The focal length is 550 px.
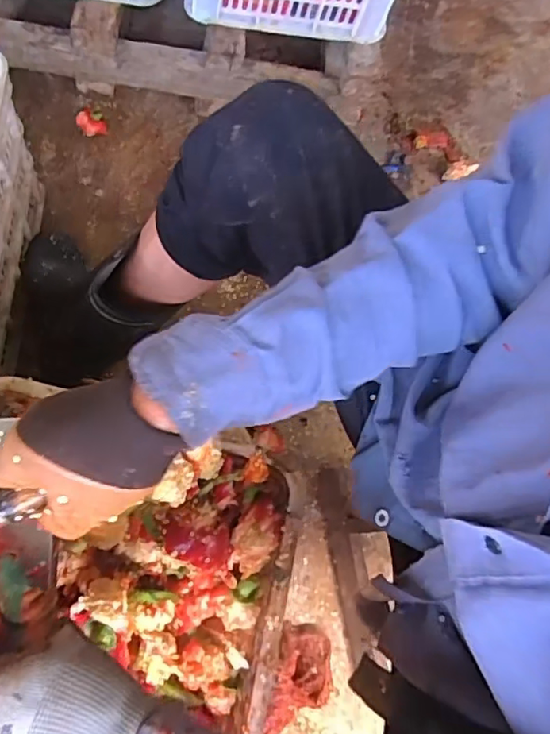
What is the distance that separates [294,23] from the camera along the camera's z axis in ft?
2.93

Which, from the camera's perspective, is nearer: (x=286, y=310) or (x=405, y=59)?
(x=286, y=310)

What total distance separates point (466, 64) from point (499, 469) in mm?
1145

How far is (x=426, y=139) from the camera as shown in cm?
109.9

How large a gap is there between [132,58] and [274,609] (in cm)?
87.8

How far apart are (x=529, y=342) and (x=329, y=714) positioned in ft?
2.12

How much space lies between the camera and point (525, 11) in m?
1.28

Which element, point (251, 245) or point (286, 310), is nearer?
point (286, 310)

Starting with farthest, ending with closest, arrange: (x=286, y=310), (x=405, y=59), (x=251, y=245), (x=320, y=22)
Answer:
(x=405, y=59) > (x=320, y=22) > (x=251, y=245) > (x=286, y=310)

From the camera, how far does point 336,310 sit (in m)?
0.34

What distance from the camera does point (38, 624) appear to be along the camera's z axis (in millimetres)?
332

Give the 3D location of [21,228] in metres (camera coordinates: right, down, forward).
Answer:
(-0.395, -0.216, 0.777)

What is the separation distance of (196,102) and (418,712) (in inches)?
38.04

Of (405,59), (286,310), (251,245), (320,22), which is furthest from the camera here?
(405,59)

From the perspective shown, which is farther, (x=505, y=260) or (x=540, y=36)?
(x=540, y=36)

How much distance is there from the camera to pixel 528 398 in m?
0.33

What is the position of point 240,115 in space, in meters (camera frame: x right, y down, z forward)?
(-0.037, -0.240, 0.501)

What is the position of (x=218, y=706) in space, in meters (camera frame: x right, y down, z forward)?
(-0.061, 0.312, 0.541)

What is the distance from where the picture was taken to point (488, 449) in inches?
13.39

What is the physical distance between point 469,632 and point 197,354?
0.22 m

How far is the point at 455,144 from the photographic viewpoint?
3.619ft

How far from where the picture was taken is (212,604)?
1.756ft

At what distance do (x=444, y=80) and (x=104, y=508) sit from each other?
117.7cm
